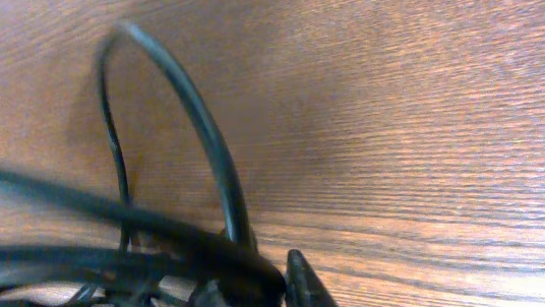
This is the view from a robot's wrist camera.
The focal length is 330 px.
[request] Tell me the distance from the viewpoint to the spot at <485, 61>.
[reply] roughly 13.6 centimeters
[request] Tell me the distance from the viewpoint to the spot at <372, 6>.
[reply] roughly 15.7 centimeters
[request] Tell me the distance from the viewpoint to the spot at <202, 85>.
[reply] roughly 20.2 centimeters
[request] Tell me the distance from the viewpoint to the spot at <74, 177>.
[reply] roughly 25.8 centimeters
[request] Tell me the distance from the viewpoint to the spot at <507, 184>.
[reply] roughly 13.1 centimeters
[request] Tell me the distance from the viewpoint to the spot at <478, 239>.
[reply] roughly 13.5 centimeters
